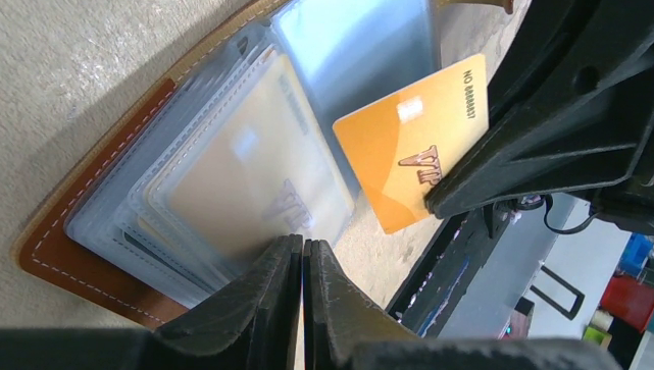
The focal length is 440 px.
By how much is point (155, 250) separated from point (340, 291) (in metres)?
0.05

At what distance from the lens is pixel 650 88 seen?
0.472 feet

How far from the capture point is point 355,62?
151 mm

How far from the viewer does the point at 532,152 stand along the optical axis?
0.560 feet

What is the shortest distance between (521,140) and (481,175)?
22mm

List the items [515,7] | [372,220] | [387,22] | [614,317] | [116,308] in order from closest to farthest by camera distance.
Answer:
[116,308]
[387,22]
[372,220]
[515,7]
[614,317]

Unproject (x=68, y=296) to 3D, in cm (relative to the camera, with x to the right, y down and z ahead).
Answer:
(-7.0, 3.0, 11.8)

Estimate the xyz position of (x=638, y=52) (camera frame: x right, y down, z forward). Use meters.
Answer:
(0.090, -0.039, 0.126)

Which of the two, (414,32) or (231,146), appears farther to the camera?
(414,32)

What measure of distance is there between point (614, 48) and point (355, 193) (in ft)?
0.37

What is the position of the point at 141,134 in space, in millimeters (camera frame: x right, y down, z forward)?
(-47, -13, 110)

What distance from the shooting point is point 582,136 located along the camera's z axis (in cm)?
16.7

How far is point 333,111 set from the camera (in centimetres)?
15.6

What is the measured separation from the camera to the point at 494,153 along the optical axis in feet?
0.55

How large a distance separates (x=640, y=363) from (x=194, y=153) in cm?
331.7

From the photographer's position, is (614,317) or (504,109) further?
(614,317)

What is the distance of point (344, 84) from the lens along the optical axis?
153 millimetres

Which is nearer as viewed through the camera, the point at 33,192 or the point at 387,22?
the point at 33,192

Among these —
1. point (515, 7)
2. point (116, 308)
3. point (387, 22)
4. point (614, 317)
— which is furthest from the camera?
point (614, 317)

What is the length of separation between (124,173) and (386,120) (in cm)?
8.6

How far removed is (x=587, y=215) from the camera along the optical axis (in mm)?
471

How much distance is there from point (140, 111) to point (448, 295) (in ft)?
1.20

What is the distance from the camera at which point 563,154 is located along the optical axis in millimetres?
168
